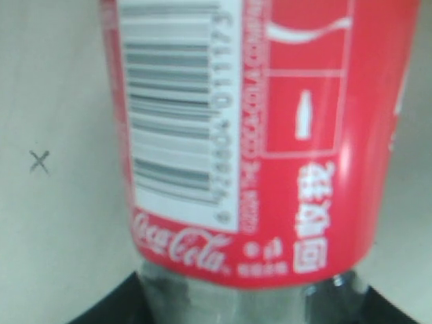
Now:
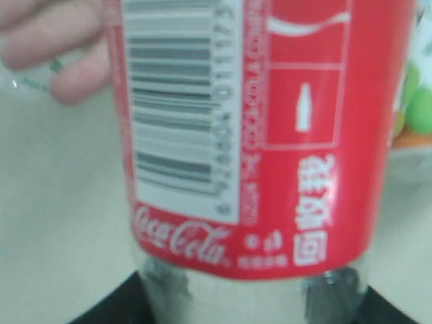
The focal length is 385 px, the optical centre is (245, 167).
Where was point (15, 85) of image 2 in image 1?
out of view
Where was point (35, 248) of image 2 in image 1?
out of view
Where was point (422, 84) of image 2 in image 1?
out of view
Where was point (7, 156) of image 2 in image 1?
out of view
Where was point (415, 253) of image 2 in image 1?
out of view
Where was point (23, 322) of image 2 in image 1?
out of view
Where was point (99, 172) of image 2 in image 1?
out of view
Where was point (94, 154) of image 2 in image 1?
out of view
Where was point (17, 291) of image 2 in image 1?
out of view
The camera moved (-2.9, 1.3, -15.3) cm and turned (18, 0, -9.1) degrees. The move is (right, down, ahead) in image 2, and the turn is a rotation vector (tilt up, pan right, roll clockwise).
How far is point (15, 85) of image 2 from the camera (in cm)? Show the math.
Same point in image 1: out of view, so can't triangulate
Depth ≈ 29.6 cm
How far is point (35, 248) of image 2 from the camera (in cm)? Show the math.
Same point in image 1: out of view, so can't triangulate
Depth ≈ 29.5 cm
